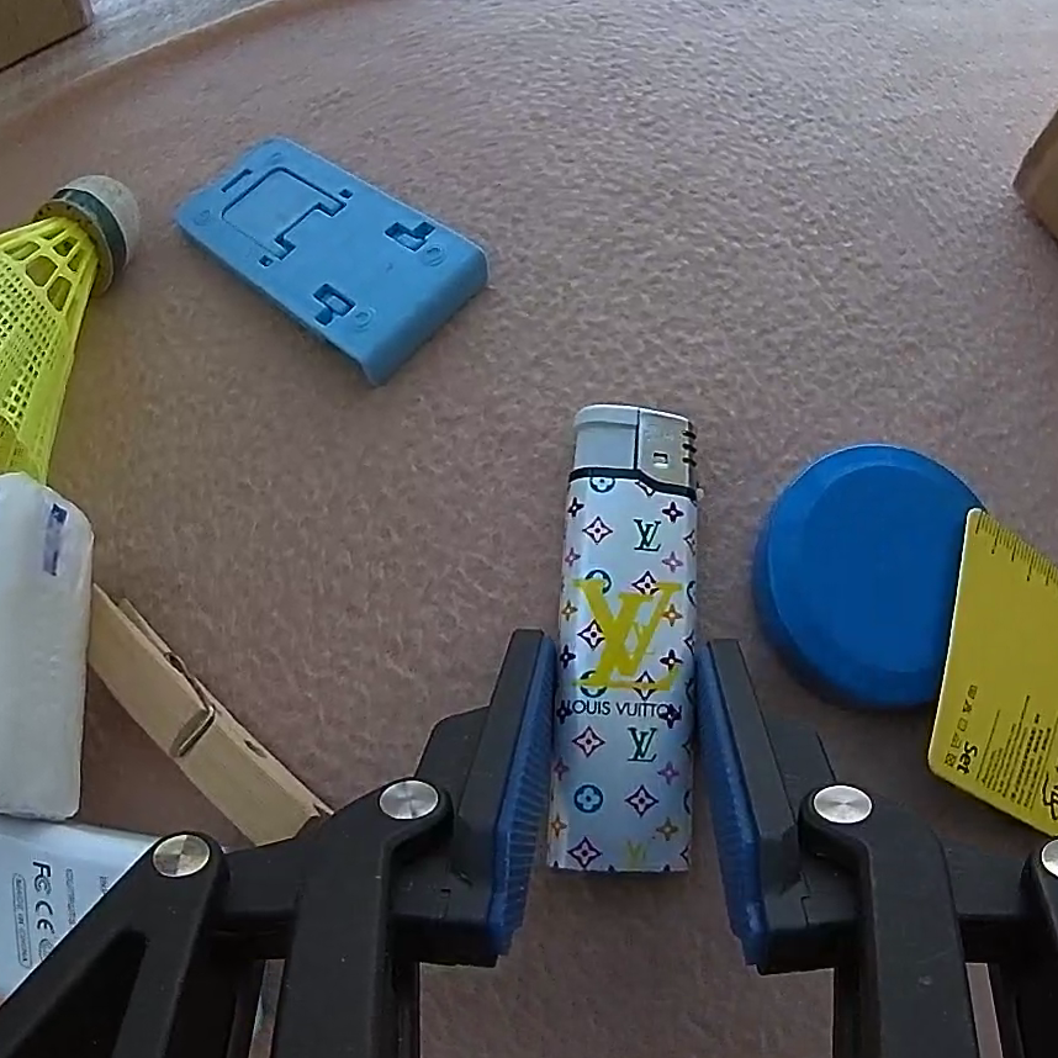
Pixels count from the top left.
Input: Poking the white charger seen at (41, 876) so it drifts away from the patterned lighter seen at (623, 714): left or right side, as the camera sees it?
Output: right
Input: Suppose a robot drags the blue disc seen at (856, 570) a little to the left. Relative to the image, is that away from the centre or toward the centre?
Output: toward the centre
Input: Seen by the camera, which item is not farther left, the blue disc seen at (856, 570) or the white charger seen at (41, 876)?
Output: the blue disc
